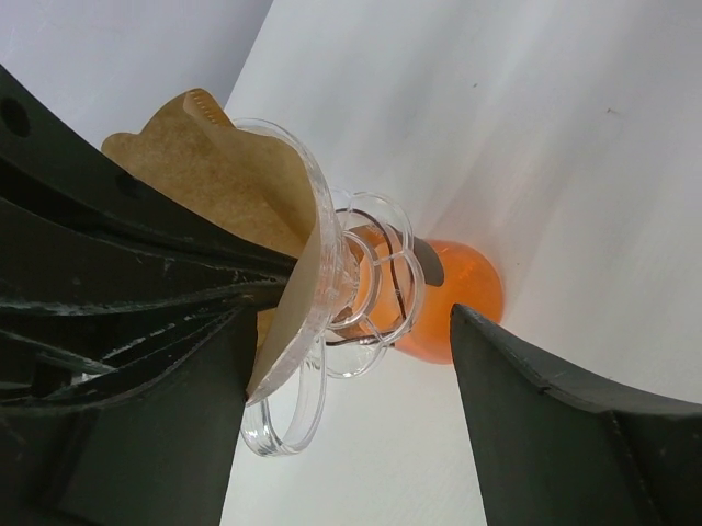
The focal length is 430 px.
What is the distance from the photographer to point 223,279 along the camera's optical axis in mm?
136

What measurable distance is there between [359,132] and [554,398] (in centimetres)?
37.0

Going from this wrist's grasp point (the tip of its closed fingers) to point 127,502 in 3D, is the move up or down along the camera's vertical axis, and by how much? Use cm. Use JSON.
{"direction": "down", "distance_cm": 2.2}

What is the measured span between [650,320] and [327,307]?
0.204m

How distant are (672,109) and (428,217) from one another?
0.169 metres

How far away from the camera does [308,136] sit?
0.452 metres

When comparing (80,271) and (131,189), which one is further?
(131,189)

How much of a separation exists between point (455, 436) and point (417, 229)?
0.158m

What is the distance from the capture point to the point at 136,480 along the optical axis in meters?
0.069

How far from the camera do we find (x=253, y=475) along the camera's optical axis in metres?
0.412

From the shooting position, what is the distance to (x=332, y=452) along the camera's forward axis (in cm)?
36.0

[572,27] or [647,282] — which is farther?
[572,27]

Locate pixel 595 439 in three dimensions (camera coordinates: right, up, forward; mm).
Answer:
(33, -24, 59)

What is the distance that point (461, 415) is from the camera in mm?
298

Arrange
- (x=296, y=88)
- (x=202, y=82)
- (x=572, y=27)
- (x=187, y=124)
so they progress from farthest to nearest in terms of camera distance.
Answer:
(x=202, y=82)
(x=296, y=88)
(x=572, y=27)
(x=187, y=124)

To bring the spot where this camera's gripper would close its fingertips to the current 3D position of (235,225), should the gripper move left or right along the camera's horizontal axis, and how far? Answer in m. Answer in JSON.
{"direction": "left", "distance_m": 0.046}

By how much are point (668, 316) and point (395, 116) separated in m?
0.260

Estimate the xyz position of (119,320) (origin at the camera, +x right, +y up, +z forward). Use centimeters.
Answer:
(-7.7, -1.8, 13.9)

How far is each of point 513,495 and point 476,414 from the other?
1.11 inches

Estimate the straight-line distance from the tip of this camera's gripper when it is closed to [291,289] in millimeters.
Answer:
24

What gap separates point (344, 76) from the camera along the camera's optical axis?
435mm

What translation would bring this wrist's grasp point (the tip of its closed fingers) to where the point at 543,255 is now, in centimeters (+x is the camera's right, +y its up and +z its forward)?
(12.6, 2.3, 13.4)

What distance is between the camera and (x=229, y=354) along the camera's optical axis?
0.118 m

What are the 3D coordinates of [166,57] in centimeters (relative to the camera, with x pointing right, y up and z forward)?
(-23.6, 26.0, 52.9)

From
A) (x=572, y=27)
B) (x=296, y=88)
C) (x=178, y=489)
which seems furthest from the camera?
(x=296, y=88)

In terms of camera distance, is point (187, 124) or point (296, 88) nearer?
point (187, 124)

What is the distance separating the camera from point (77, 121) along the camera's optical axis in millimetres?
500
